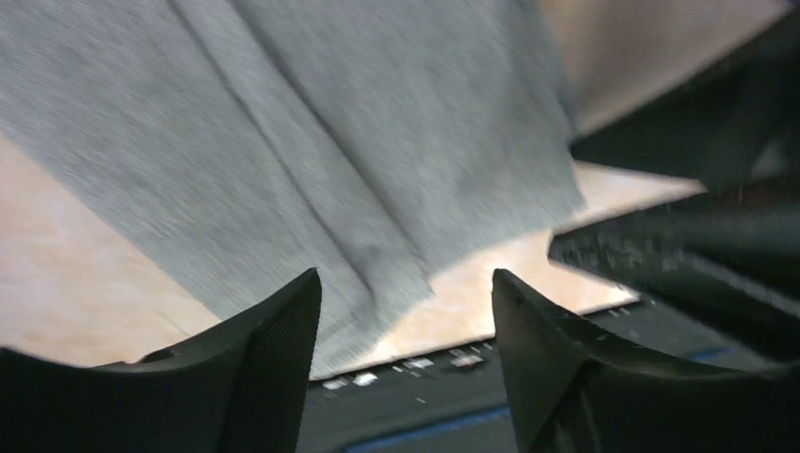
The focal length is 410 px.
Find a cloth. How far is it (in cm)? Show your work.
Location: (287, 137)
Edge pixels: (68, 187), (575, 187)
Span in pixels = 575 − 68 = 507 px
Physical span ≈ 21.5 cm
Depth = focal length × physical span ÷ span in pixels = 410 × 21.5 ÷ 507 = 17.4 cm
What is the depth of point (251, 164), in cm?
16.1
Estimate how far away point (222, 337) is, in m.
0.085
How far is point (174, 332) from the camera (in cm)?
19.4
